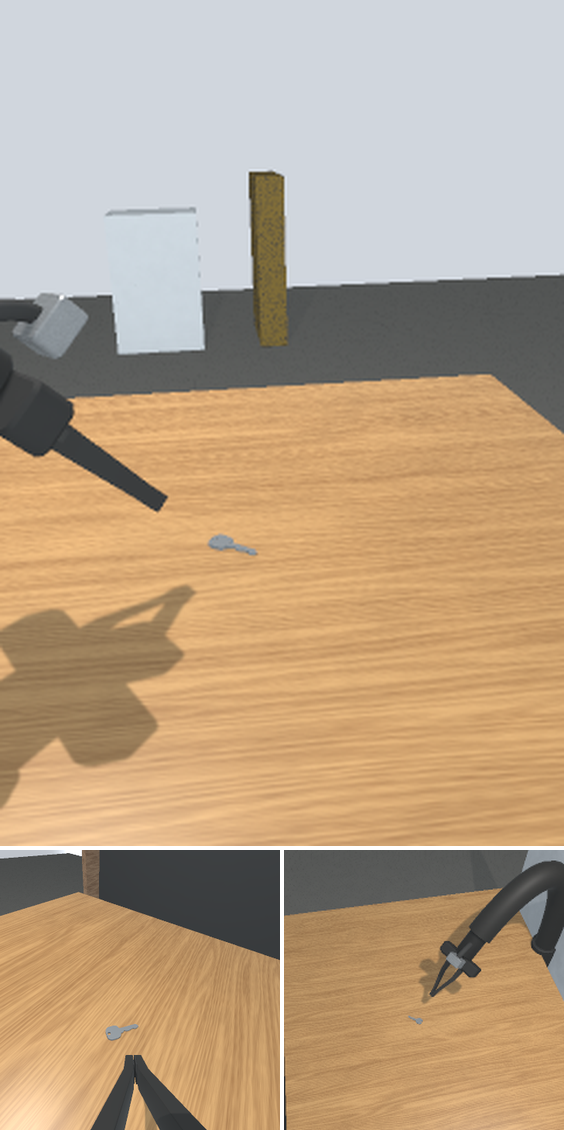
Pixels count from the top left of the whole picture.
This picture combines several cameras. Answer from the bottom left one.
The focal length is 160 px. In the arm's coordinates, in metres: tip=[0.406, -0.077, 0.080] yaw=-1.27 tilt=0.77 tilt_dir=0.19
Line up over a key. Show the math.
Key: at (117, 1031)
Where the gripper would land if lowered vertically: (123, 1085)
Error right in the picture ~ -0.007 m
Error up in the picture ~ 0.061 m
Picture right, in the arm's axes = (cos(yaw), sin(yaw)) = (cos(-1.27), sin(-1.27)) = (0.296, -0.955)
Picture up, in the arm's axes = (-sin(yaw), cos(yaw)) = (0.955, 0.296)
Move = error right * picture right + error up * picture up = -0.007 * (0.296, -0.955) + 0.061 * (0.955, 0.296) = (0.056, 0.025) m
Target = tip + move = (0.406, -0.077) + (0.056, 0.025) = (0.462, -0.052) m
Distance to move = sqrt(0.056**2 + 0.025**2) = 0.061 m
Lined up before moving (within 0.02 m)? 0.061 >= 0.02, so no
